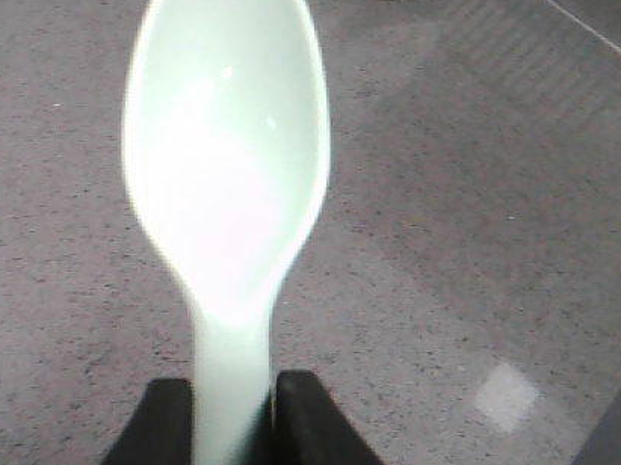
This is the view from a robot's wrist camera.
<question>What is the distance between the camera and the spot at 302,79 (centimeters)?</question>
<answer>15</answer>
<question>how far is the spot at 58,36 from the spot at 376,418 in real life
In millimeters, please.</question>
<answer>398</answer>
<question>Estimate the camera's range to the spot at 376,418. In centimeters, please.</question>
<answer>49</answer>
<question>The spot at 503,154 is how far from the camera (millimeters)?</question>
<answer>702</answer>
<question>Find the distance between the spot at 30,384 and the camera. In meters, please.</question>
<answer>0.42</answer>
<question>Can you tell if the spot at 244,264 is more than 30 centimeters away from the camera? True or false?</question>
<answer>False.</answer>
